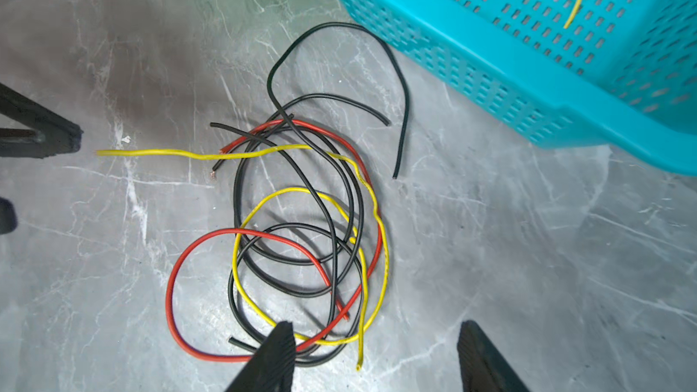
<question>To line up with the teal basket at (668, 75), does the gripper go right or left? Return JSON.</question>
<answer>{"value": "right"}</answer>
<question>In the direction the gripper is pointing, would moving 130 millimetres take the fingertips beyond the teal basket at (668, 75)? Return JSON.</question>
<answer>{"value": true}</answer>
